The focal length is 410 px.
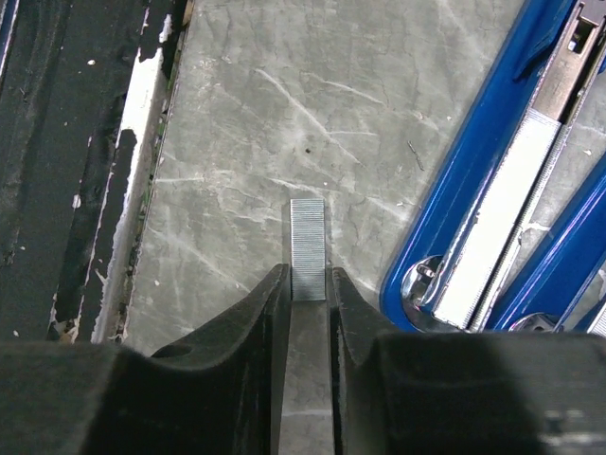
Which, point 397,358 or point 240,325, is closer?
point 397,358

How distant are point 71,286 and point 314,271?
0.301 ft

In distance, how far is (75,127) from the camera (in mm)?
160

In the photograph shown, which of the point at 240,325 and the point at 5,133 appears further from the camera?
the point at 5,133

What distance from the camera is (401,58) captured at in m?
0.156

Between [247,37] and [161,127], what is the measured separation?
0.158 ft

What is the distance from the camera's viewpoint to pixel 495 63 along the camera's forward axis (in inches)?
5.91

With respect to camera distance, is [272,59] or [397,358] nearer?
[397,358]

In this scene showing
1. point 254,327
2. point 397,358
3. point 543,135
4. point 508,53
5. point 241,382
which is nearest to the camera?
point 397,358

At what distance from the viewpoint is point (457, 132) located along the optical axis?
15.3cm

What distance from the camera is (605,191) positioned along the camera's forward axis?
14.2 cm

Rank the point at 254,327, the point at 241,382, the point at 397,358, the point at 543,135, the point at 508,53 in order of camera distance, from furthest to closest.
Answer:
the point at 508,53 → the point at 543,135 → the point at 254,327 → the point at 241,382 → the point at 397,358

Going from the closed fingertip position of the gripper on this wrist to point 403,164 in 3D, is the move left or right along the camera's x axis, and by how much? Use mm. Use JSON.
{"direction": "right", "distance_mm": 36}

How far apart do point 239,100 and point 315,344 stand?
0.096 m

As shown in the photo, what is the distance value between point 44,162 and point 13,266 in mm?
41

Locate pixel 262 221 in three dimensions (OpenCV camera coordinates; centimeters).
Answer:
(-1.5, -0.2, 15.6)

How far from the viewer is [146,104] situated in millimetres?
160

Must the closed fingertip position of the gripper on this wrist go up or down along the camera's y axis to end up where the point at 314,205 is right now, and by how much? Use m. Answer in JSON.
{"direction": "up", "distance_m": 0.026}

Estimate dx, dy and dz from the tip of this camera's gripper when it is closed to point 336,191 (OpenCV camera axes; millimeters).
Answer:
(11, -31, 5)

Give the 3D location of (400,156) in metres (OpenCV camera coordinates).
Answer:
(0.037, -0.027, 0.154)

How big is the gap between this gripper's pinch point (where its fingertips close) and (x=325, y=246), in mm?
13

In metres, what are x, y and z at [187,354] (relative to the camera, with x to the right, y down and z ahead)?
(-0.020, 0.022, 0.073)

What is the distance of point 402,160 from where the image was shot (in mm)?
154

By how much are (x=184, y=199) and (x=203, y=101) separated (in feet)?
0.125

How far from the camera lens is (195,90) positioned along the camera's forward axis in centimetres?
16.0

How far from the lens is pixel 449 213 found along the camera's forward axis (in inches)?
5.70

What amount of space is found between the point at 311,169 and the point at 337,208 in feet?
0.058
